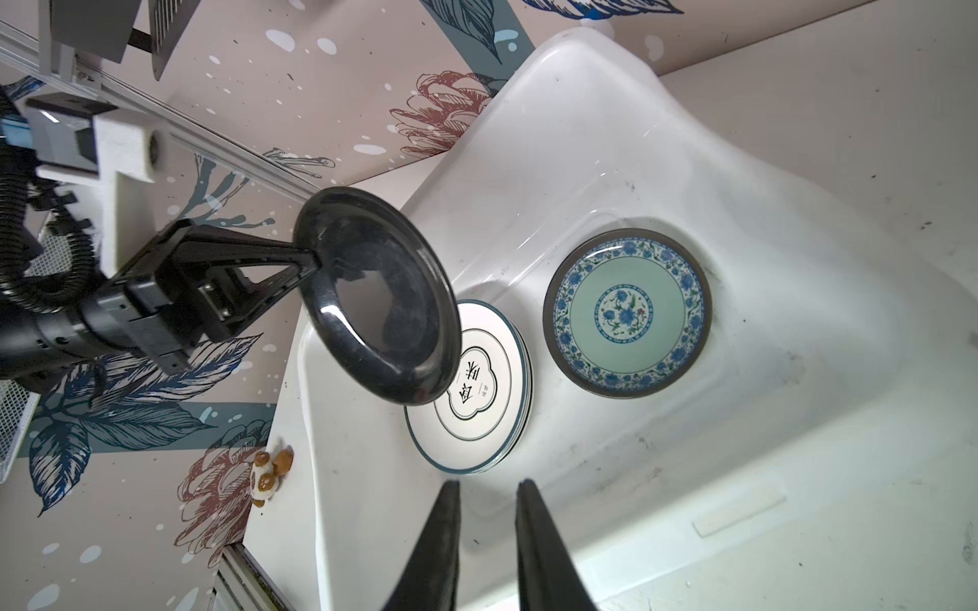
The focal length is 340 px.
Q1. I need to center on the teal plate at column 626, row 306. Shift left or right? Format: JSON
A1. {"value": "right"}

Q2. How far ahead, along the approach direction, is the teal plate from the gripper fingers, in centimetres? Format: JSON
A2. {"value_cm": 23.0}

